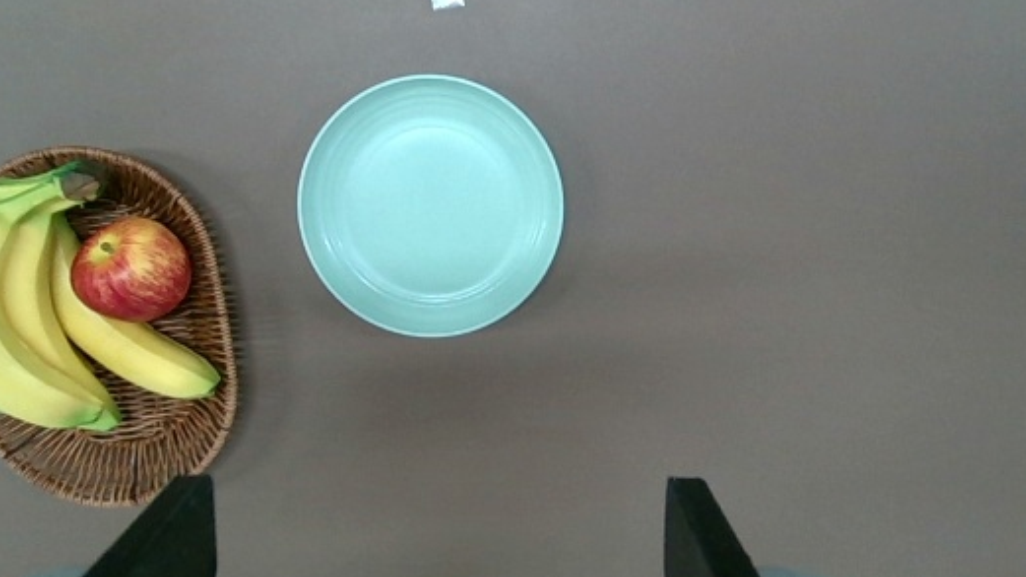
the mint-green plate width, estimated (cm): 19.7
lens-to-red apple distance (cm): 52.9
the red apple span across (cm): 7.2
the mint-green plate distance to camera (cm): 59.0
